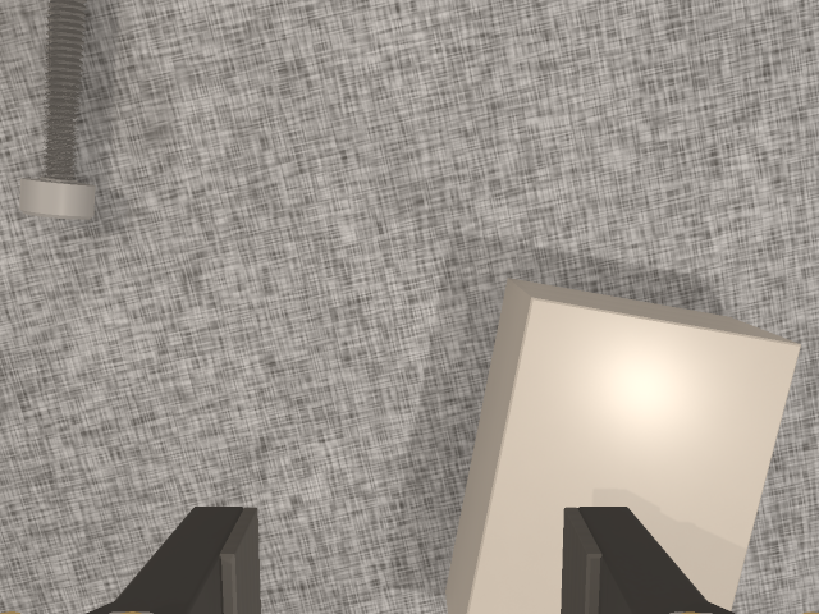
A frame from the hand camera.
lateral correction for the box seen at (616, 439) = Right
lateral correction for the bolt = Left
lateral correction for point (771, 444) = Right
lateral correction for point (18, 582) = Left
